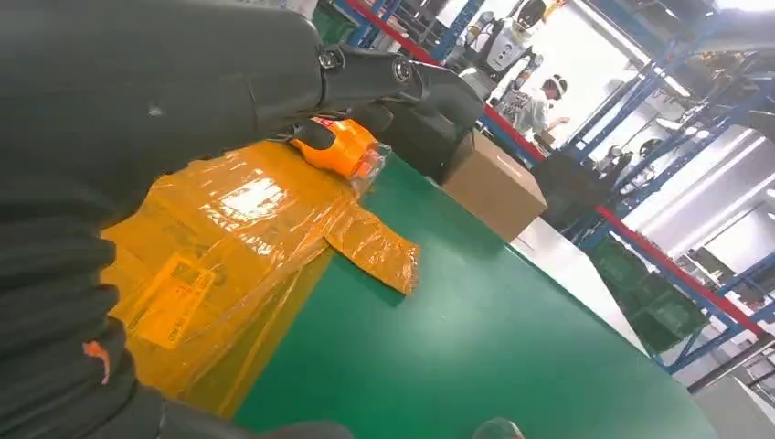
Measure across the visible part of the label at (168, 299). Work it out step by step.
Real size: about 3.6 cm
Endpoints: (147, 288), (193, 313)
Size in pixels = sqrt((193 - 147)^2 + (313 - 288)^2) = 52 px
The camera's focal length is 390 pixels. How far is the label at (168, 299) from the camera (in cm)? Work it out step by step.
Depth = focal length * real size / size in pixels = 390 * 3.6 / 52 = 27.0 cm
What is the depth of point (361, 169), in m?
0.592
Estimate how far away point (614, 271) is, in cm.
252.2
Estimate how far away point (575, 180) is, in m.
1.931
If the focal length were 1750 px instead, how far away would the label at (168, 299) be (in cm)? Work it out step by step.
Depth = focal length * real size / size in pixels = 1750 * 3.6 / 52 = 121.2 cm
